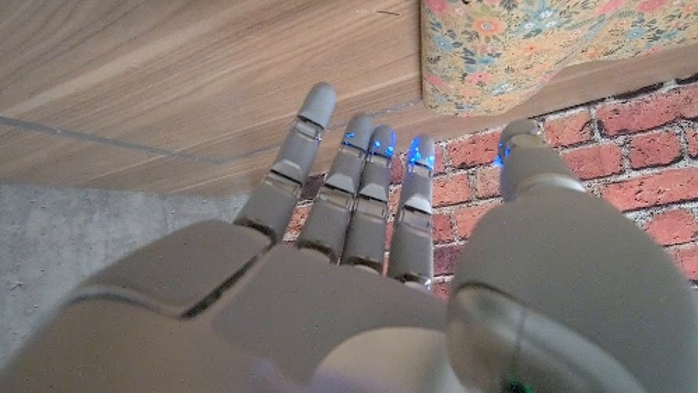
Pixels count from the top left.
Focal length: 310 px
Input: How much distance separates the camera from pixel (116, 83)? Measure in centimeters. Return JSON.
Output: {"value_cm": 31.1}
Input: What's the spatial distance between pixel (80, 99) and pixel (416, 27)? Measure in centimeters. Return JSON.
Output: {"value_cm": 32.1}
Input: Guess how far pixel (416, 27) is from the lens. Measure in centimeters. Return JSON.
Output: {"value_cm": 27.6}
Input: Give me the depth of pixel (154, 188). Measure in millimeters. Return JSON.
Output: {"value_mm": 681}
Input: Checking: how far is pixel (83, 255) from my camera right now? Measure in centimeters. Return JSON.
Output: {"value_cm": 60.0}
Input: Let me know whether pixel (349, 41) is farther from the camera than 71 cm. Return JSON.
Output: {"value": false}
